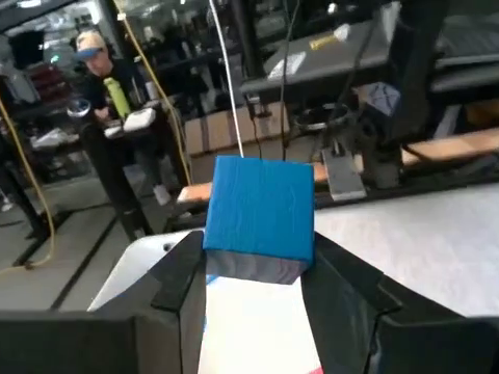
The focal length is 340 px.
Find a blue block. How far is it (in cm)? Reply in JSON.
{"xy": [258, 232], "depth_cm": 9.4}
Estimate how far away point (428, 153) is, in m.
0.569
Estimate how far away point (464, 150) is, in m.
0.546
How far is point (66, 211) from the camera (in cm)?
322.7
